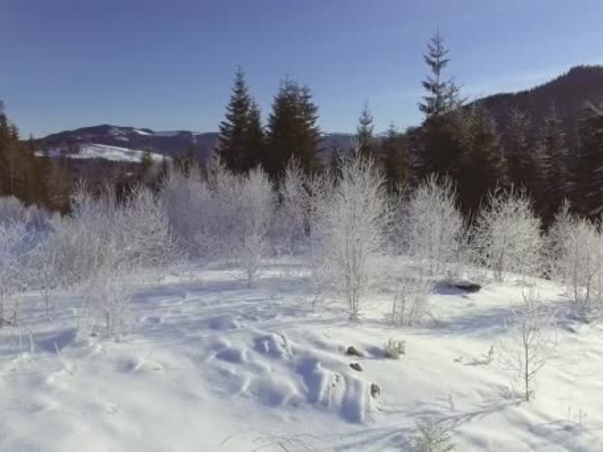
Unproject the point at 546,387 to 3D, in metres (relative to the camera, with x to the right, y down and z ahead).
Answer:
(2.83, 1.88, 5.74)

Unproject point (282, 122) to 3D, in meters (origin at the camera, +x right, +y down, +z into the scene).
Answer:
(-1.01, -5.35, 24.67)

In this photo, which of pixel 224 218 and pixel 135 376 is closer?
pixel 135 376

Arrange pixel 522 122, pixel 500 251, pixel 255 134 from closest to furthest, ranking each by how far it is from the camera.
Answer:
pixel 500 251, pixel 255 134, pixel 522 122

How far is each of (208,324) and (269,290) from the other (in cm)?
277

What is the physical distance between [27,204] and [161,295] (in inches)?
1201

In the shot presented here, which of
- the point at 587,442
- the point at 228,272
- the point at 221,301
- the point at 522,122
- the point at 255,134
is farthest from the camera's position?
the point at 522,122

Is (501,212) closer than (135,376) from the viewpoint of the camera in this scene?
No

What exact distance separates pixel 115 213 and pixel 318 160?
14.7 metres

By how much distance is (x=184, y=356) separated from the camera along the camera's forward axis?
17.3ft

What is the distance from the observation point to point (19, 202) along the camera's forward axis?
2698 cm

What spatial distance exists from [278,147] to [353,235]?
17.1m

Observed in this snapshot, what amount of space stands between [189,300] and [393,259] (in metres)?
4.51

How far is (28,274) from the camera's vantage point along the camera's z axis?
6773mm

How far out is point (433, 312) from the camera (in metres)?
8.80

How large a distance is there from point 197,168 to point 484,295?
52.6ft

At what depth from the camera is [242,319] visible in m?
6.77

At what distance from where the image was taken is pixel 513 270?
14113 millimetres

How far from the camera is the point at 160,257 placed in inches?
469

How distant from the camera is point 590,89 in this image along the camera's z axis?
8112cm

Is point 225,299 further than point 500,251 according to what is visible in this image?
No

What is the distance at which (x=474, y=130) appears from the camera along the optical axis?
74.0 feet

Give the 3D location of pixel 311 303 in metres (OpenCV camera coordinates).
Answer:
(0.16, 1.32, 8.19)
